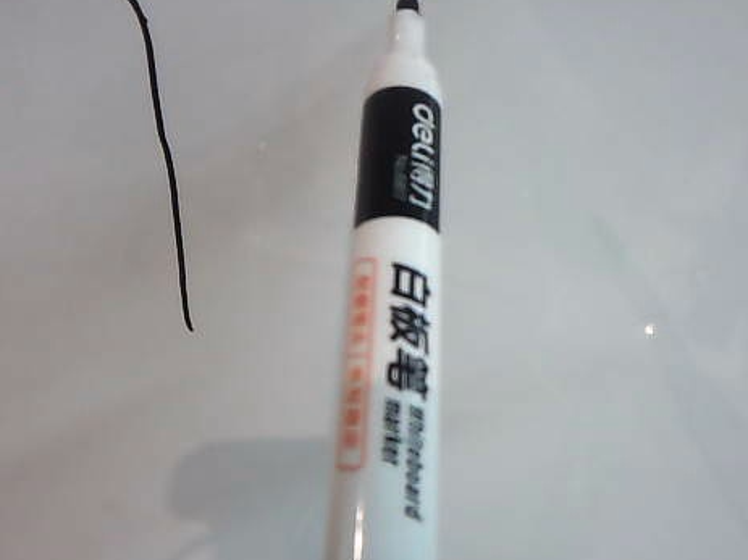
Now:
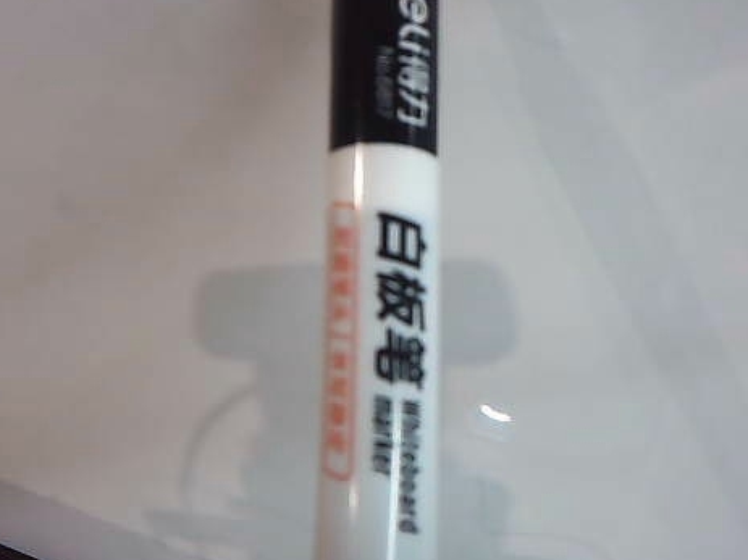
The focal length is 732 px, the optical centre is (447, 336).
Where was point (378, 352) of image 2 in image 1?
moved
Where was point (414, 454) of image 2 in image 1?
moved
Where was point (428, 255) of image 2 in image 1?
moved
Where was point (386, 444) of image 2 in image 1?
moved
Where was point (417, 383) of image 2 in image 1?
moved
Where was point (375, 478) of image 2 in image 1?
moved
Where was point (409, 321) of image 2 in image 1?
moved
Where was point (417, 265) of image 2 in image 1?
moved
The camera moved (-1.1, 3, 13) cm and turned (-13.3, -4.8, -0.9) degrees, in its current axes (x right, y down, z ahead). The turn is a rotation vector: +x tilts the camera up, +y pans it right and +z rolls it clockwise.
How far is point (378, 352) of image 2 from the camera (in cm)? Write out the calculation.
In image 1: it moved, so can't triangulate
Depth by eye ~ 9.2 cm
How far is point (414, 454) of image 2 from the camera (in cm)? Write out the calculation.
In image 1: it moved, so can't triangulate
Depth by eye ~ 9.2 cm
